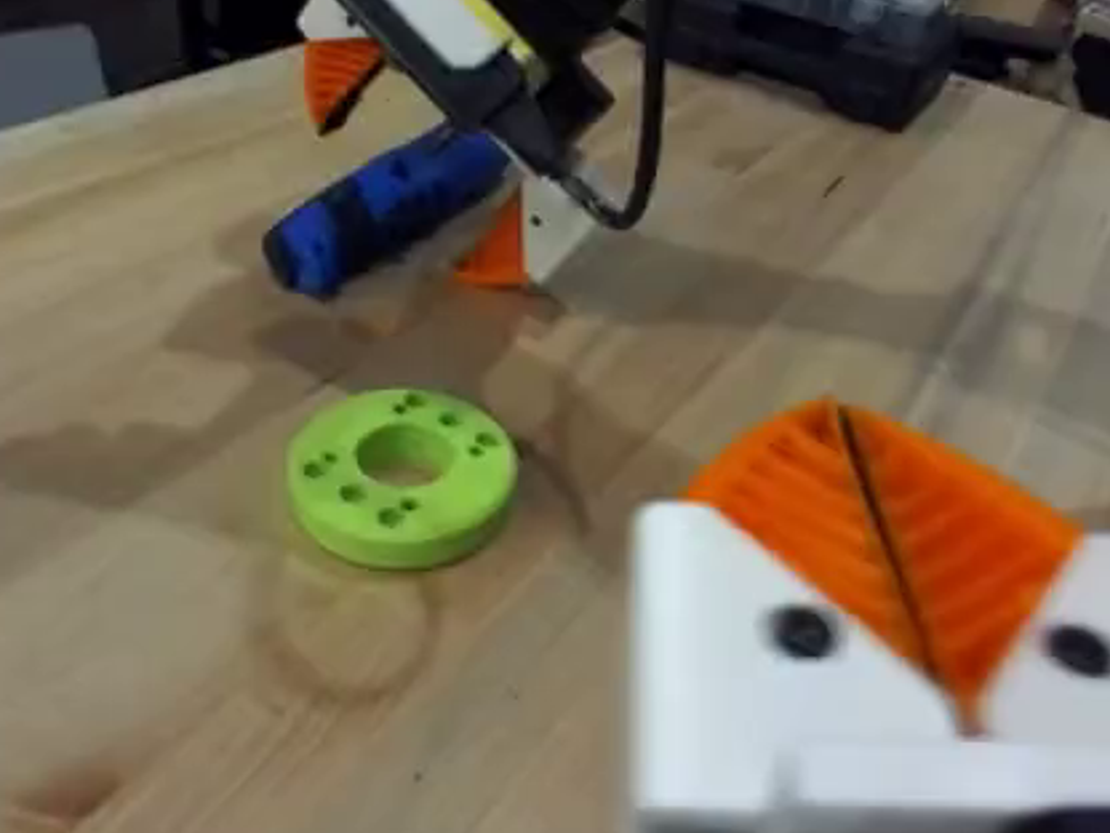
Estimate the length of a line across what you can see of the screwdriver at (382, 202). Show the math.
True size ≈ 5.1 cm
Endpoints: (359, 166), (411, 247)
Size in the image = sqrt((411 - 359)^2 + (247 - 166)^2) = 96 px
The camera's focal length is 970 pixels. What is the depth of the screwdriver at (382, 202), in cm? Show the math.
Distance = focal length * true size / size in the image = 970 * 5.1 / 96 = 51.5 cm
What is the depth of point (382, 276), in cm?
52.3
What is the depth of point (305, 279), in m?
0.48
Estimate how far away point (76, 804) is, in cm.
27.9
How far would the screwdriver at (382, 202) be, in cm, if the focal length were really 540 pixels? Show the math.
Distance = focal length * true size / size in the image = 540 * 5.1 / 96 = 28.7 cm
